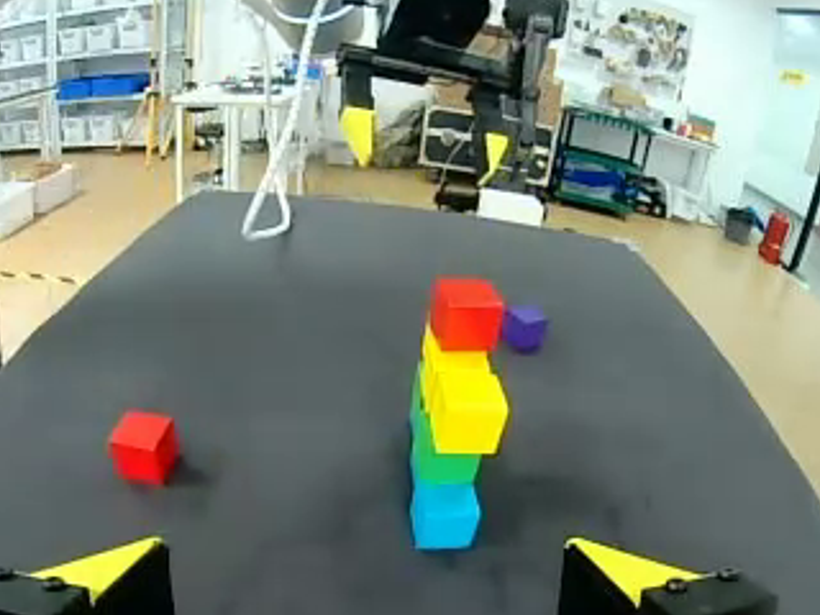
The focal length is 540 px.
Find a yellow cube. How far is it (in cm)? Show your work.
Position in the image: (467, 413)
Endpoints: (468, 370), (468, 452)
Span in the image = 452 - 370 = 82 px
Physical span ≈ 4.1 cm
Depth = focal length * physical span / span in the image = 540 * 4.1 / 82 = 27.0 cm
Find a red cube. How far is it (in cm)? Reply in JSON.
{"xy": [144, 447], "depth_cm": 28.2}
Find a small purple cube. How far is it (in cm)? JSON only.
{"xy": [526, 324], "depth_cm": 45.9}
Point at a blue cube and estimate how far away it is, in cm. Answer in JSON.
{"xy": [447, 516], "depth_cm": 27.2}
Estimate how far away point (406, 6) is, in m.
0.338
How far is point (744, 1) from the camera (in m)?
3.248
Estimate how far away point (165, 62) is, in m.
3.667
